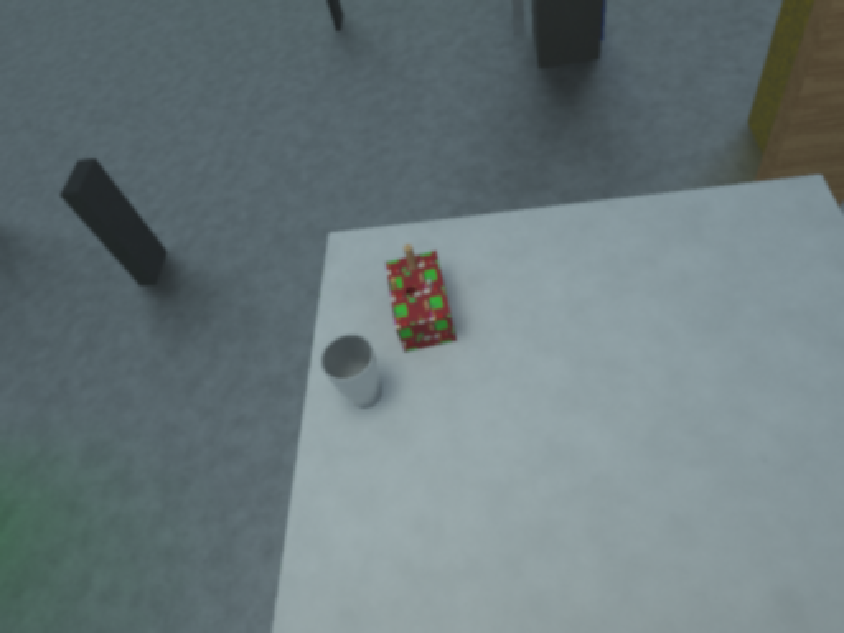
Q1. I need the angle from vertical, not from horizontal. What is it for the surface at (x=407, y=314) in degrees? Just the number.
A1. 90

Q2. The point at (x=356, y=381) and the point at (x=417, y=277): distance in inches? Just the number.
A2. 9.0

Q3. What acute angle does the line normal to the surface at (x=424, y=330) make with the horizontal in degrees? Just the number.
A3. 1

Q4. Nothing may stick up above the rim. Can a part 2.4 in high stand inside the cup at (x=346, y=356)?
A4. Yes.

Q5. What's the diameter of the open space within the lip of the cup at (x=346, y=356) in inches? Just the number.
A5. 3.0

